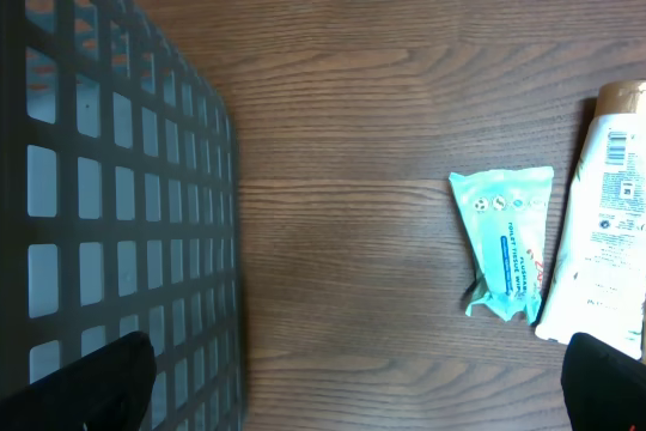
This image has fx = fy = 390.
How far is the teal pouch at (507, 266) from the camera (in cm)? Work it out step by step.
True size ≈ 12.1 cm
Opposite edges: (501, 171), (511, 318)
Apparent size = √((511 − 501)² + (318 − 171)²) = 147 px
Distance from the camera = focal length × true size ÷ apparent size = 390 × 12.1 ÷ 147 = 32.1 cm
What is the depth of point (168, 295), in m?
0.22
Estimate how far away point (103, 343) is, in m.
0.16
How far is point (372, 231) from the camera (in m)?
0.36
